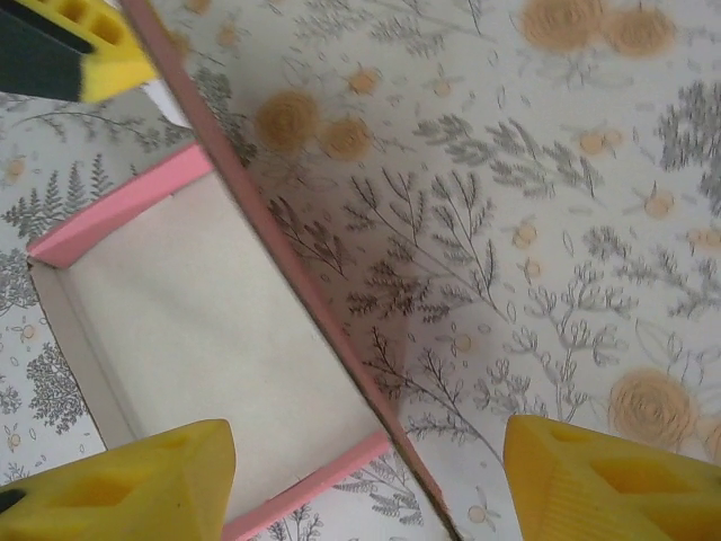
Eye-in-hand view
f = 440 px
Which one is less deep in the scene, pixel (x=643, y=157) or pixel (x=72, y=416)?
Pixel (x=643, y=157).
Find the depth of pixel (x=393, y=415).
230 millimetres.
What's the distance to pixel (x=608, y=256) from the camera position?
231 millimetres.
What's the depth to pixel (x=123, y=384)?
280 millimetres.
